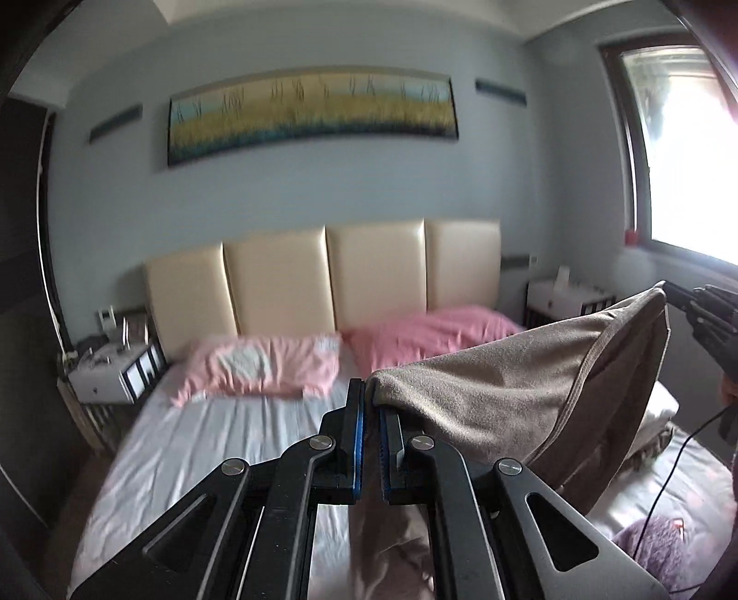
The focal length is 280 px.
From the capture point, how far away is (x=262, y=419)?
80.7 centimetres

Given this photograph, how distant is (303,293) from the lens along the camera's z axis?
124.7 centimetres

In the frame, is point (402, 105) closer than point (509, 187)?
Yes

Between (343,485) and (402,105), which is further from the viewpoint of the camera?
(402,105)

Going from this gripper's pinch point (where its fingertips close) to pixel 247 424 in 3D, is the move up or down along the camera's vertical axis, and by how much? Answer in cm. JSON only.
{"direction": "down", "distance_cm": 31.8}

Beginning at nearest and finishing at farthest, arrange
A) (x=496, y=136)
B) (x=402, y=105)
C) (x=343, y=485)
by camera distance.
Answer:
(x=343, y=485) → (x=402, y=105) → (x=496, y=136)

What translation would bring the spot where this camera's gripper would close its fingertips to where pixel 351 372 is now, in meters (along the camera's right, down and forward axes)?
(-0.065, 0.197, 0.934)

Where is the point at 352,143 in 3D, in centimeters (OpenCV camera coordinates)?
(-7.4, -79.8, 118.3)

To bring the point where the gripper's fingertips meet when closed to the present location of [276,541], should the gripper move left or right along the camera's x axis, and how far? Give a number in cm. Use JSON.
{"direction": "left", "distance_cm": 1.8}

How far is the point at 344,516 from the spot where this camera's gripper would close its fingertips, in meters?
0.54

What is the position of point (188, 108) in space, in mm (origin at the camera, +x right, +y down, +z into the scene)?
(-895, -1014, 925)

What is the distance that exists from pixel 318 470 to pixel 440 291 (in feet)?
4.58

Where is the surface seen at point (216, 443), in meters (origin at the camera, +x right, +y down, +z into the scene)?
(-0.451, 0.392, 0.688)

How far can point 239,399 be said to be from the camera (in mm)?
907

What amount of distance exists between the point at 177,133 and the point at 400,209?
1.22 m

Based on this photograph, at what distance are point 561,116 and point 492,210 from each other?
1.04 m

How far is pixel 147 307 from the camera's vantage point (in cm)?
112.6

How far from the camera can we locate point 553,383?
0.13 meters

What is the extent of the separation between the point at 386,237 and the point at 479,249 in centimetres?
52.7

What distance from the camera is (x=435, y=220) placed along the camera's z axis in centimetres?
132.9

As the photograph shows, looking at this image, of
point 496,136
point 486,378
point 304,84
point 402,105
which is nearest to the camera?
point 486,378

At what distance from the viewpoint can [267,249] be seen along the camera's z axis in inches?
45.53

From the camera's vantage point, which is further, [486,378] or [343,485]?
[486,378]

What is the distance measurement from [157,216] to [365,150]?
1.08 meters

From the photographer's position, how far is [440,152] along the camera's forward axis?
128.3 cm

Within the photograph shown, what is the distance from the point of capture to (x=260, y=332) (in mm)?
1245

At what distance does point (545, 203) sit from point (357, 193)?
4.172ft
